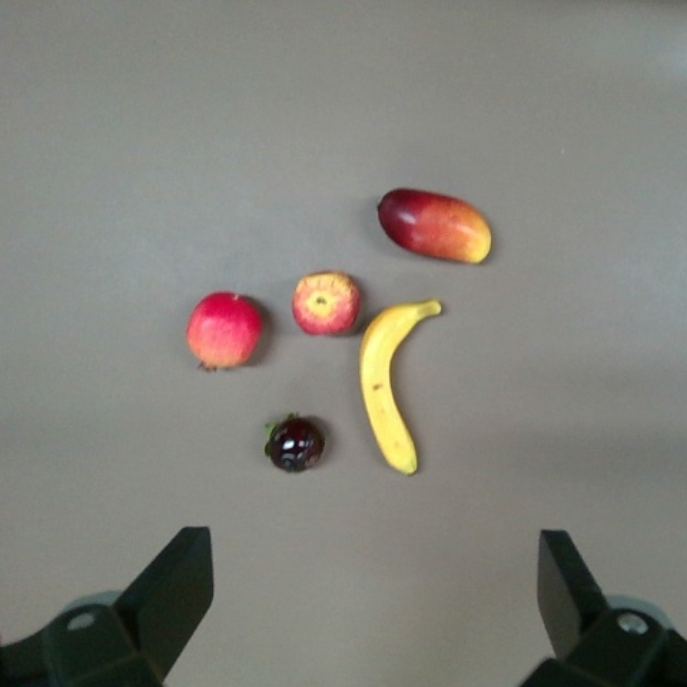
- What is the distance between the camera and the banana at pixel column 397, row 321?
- 58.2 centimeters
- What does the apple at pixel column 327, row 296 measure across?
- 6.7 centimeters
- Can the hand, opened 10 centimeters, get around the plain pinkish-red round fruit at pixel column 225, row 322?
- yes
